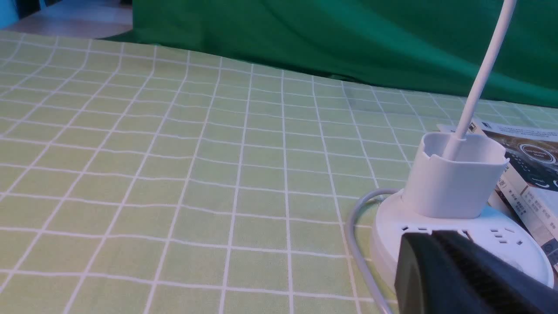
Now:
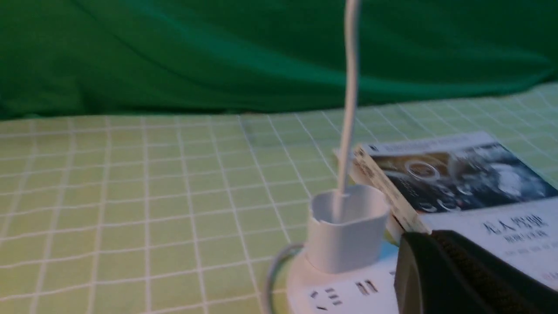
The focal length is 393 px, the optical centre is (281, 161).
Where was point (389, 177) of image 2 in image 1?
hidden
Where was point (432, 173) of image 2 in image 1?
[548, 158]
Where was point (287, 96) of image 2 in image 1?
[395, 70]
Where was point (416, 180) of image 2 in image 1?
[530, 160]
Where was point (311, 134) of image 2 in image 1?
[413, 110]
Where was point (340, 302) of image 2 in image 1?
hidden
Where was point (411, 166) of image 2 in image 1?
[526, 148]
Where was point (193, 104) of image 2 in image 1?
[300, 62]
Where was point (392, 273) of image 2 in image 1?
[493, 230]
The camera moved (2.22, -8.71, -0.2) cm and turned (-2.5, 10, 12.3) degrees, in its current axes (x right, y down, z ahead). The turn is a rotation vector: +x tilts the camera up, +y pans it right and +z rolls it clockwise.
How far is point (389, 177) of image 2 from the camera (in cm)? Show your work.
Match in image 1: hidden, so can't triangulate
Depth by eye ≈ 43.6 cm
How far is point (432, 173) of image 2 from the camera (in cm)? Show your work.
Match in image 1: (548, 158)
Lens distortion: small
With the camera's turn undone = (548, 158) rotated by (2.5, -10, -12.3) degrees = (451, 97)
Disparity in y = 97 - 173 = -76 px
Pixels from centre = 97 - 161 = -64 px
Depth = (focal length · move down - pixels from centre · move ahead) / disparity = (393 · (-8.71) - (-64) · (-0.2)) / (-76) = (-3423.03 - 12.8) / (-76) = -3435.83 / (-76) = 45.2 cm
